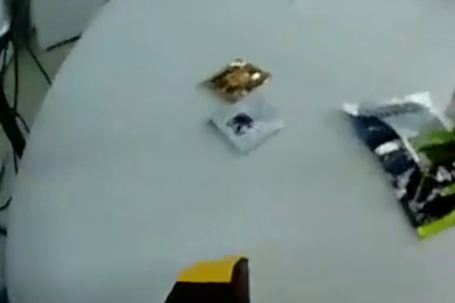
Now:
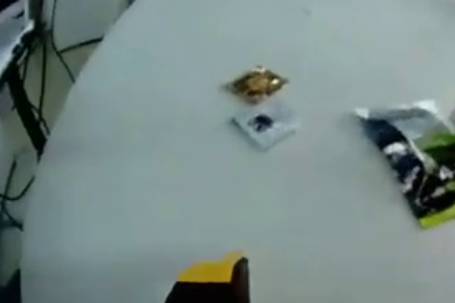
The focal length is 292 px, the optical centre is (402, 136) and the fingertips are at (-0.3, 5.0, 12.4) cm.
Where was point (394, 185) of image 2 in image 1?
[387, 190]
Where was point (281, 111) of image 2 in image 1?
[262, 109]
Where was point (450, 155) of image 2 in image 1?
[447, 155]
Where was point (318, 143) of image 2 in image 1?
[304, 143]
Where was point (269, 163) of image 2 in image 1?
[252, 167]
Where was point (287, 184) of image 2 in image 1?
[270, 191]
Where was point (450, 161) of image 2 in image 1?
[447, 161]
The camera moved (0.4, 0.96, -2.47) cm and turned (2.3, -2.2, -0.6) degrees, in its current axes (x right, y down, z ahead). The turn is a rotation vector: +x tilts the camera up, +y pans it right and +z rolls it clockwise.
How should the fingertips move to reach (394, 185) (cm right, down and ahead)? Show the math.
Match in image 1: (387, 190)
Lens distortion: small
Without the rotation = (387, 190) rotated by (-2.3, 2.2, 0.6) degrees = (398, 202)
Disparity in y = 202 - 185 = 17 px
Pixels from centre = 202 - 136 = 66 px
Depth = (focal length * move down - pixels from centre * move ahead) / disparity = (292 * 0.96 - 66 * (-2.47)) / 17 = (280.32 - (-163.02)) / 17 = 443.34 / 17 = 26.1 cm
Right of the camera = (x - centre x) * depth / focal length = (394 - 402) * 26.1 / 292 = -0.7 cm
Down from the camera = (y - centre y) * depth / focal length = (185 - 136) * 26.1 / 292 = 4.4 cm
Offset = (right, down, depth) - fingertips = (-0.7, 4.4, 26.1) - (-0.3, 5.0, 12.4) = (-0.4, -0.6, 13.7) cm
Between the fingers? no
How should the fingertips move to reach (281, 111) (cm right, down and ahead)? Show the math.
Match in image 1: (262, 109)
Lens distortion: too large to triangulate
Estimated depth ~ 30.1 cm
Right of the camera ~ -13.4 cm
Down from the camera ~ -2.7 cm
Offset = (right, down, depth) - fingertips = (-13.4, -2.7, 30.1) - (-0.3, 5.0, 12.4) = (-13.1, -7.7, 17.7) cm
Between the fingers? no
